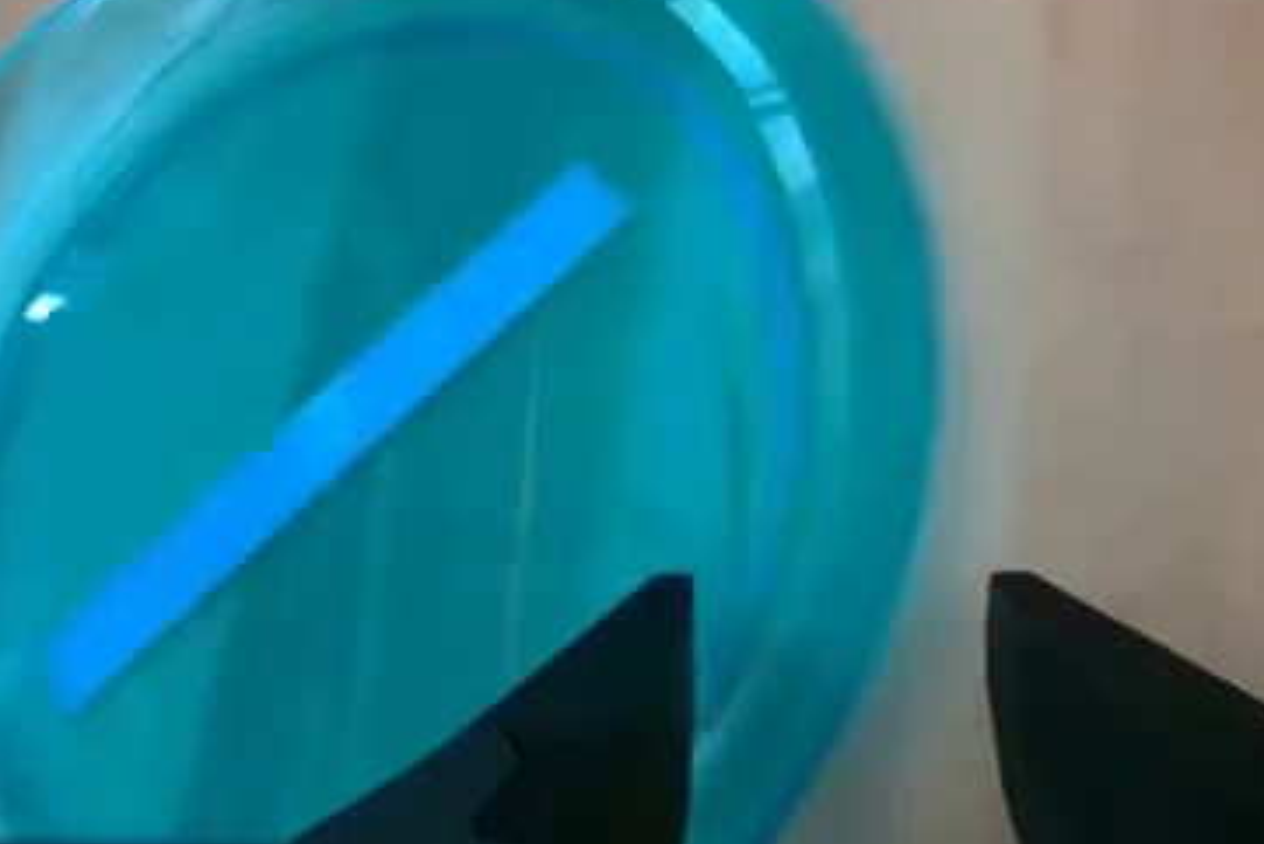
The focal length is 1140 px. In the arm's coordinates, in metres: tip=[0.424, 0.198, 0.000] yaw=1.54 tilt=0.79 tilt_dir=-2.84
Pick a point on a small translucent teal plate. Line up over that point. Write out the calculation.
Small translucent teal plate: pixel (334, 379)
Going straight down, the gripper lands at: (847, 630)
Gap right in the image ≈ -0.064 m
Gap up in the image ≈ 0.035 m
Image right, in the arm's axes = (cos(yaw), sin(yaw)) = (cos(1.54), sin(1.54)) = (0.031, 1.000)
Image up, in the arm's axes = (-sin(yaw), cos(yaw)) = (-1.000, 0.031)
Move = gap right × image right + gap up × image up = -0.064 × (0.031, 1.000) + 0.035 × (-1.000, 0.031) = (-0.037, -0.063) m
Target = tip + move = (0.424, 0.198) + (-0.037, -0.063) = (0.387, 0.135) m
Length of the move = √((-0.037)² + (-0.063)²) = 0.073 m
Lined up already (within 0.02 m)? 0.073 ≥ 0.02, so no
